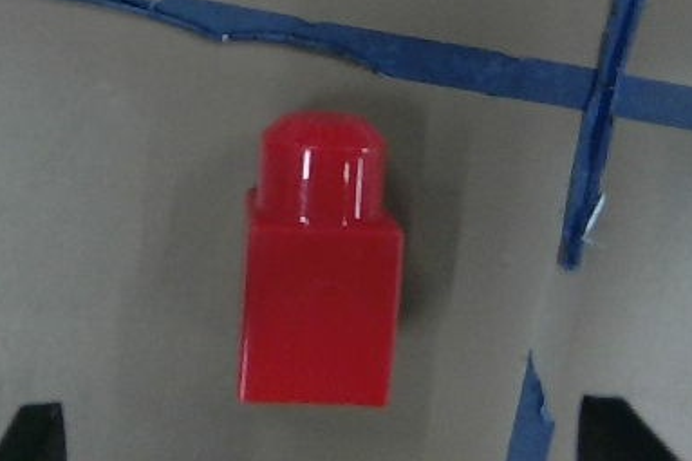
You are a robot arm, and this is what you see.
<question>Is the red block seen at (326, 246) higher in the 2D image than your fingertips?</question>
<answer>yes</answer>
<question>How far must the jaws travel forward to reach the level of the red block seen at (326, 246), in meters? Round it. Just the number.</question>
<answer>0.01</answer>
